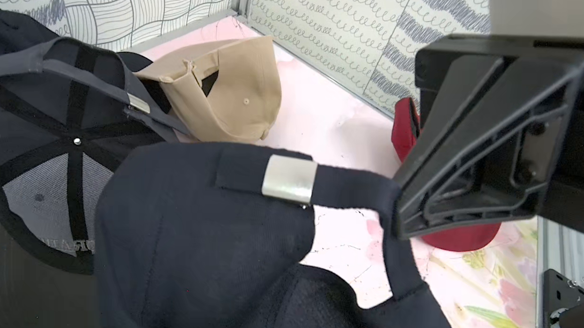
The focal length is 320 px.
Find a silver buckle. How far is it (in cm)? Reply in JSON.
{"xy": [289, 178], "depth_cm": 11.2}
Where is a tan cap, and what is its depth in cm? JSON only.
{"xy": [234, 90], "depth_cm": 47.4}
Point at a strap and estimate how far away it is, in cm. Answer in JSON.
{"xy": [353, 181], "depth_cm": 11.5}
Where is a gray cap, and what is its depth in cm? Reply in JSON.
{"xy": [38, 144], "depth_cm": 32.6}
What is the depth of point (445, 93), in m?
0.14
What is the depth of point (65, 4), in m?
0.42
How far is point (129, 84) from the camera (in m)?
0.30
